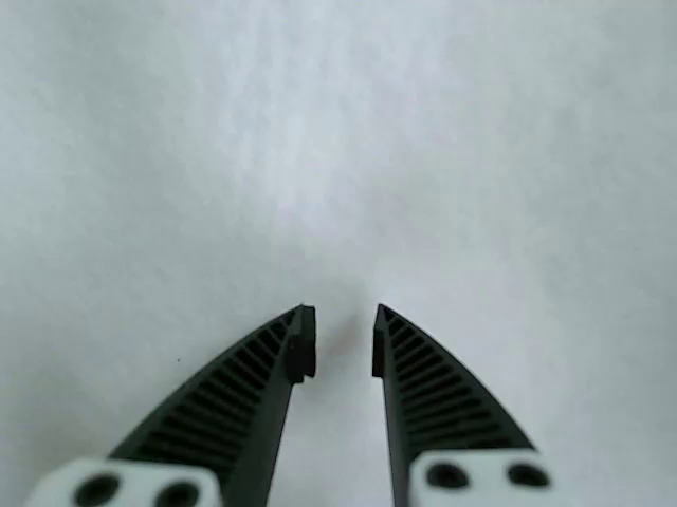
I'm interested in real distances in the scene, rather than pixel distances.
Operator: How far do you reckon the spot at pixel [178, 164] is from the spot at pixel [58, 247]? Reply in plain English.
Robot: I'd say 0.047 m.
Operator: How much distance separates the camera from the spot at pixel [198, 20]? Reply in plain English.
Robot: 0.141 m or so.
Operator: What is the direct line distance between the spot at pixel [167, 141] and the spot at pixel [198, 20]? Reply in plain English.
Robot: About 0.036 m apart.
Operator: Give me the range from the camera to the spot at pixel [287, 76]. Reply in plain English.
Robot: I'd say 0.139 m.
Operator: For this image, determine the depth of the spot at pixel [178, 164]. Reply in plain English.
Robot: It's about 0.143 m away.
